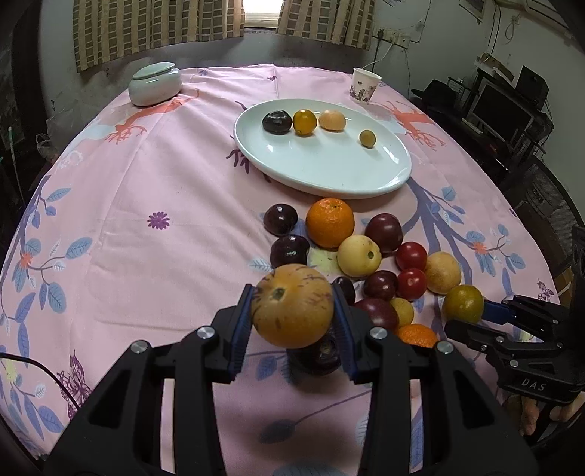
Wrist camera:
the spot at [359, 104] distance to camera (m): 0.473
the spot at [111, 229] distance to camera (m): 0.195
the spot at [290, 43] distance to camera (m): 0.852
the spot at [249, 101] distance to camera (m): 0.411
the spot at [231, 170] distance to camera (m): 0.273
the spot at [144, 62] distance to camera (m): 0.726
